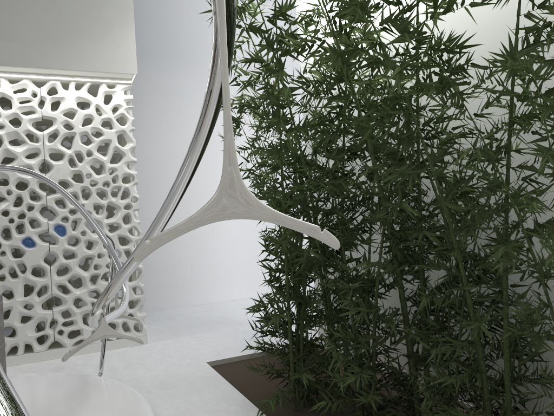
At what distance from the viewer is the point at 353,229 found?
10.8ft

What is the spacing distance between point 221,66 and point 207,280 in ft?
25.1

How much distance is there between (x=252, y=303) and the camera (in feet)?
26.2

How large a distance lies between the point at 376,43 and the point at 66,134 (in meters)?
3.79

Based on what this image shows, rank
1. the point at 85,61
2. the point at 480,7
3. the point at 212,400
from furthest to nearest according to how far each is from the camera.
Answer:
the point at 85,61, the point at 212,400, the point at 480,7

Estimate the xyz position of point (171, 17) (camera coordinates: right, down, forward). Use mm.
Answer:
(-1836, -3310, 8328)

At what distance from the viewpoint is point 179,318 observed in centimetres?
711

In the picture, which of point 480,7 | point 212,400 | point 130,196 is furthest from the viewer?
point 130,196

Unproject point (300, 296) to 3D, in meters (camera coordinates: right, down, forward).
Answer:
(0.18, 0.67, 3.61)

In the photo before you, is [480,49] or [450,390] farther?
[480,49]

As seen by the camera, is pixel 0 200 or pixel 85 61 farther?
pixel 0 200

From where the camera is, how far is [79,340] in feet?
18.6

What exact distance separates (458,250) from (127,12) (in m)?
4.57

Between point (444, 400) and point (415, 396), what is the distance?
358 mm

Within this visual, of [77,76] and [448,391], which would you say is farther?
[77,76]

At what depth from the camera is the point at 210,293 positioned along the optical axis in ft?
27.5

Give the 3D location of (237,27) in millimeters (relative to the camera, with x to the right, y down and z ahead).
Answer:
(-262, -1190, 3164)

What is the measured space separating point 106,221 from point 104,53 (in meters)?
1.89

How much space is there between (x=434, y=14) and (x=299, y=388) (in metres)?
2.62

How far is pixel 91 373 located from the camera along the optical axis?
467 cm

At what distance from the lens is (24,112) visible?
217 inches

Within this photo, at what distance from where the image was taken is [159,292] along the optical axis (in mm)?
8028

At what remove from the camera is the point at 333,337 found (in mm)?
3245
